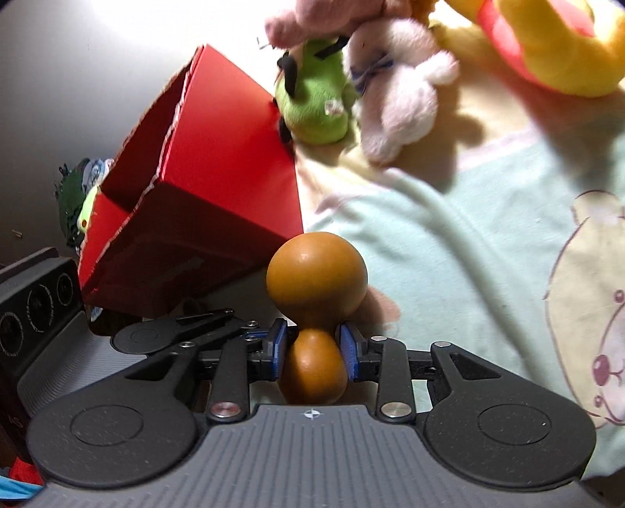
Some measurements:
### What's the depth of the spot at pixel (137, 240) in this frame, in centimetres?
21.2

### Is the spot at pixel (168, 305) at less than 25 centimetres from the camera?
no

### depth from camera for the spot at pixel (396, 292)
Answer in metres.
0.181

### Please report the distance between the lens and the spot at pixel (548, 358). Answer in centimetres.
11.3

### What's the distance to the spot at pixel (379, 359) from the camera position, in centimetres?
9.6

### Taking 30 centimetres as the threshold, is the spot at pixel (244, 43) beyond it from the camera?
yes

